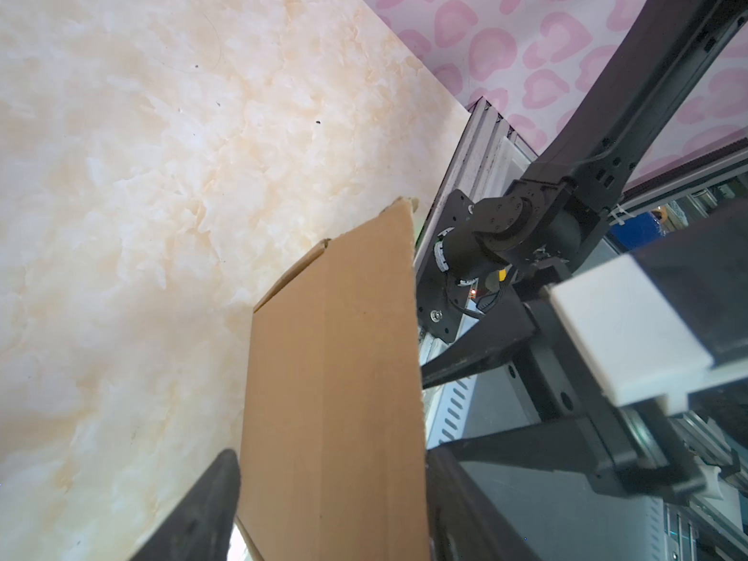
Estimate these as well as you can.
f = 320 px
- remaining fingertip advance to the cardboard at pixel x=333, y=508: 0.006 meters
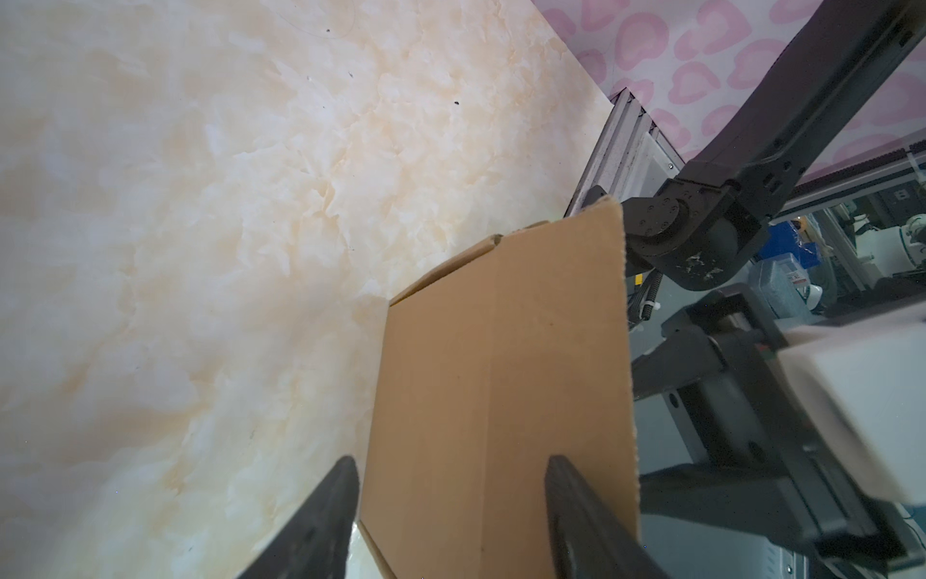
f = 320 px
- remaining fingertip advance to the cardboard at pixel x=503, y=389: 0.031 meters
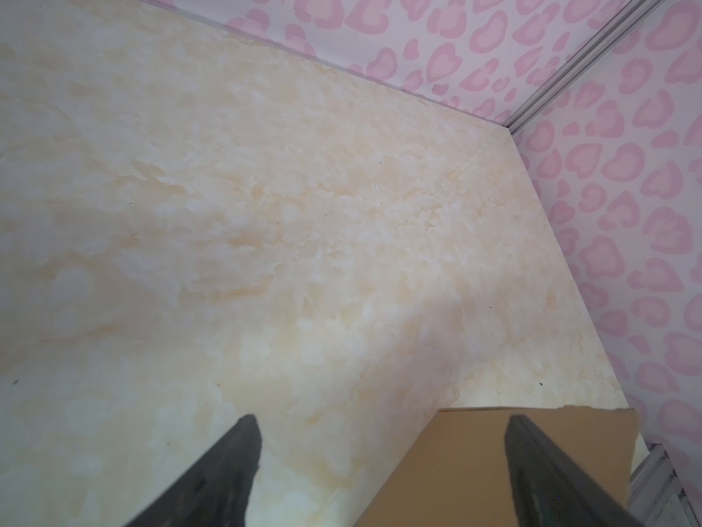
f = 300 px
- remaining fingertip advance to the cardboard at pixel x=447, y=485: 0.073 meters
